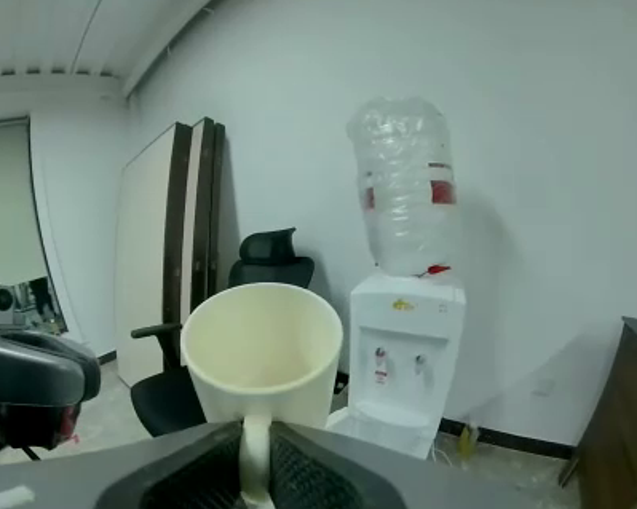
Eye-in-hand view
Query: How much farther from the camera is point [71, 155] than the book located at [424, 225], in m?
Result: I don't see the book anywhere in the frame.
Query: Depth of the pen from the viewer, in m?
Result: I don't see a pen.
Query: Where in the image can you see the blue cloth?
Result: This photo doesn't show any blue cloth.
Query: Point to the cup.
Result: [261, 340]
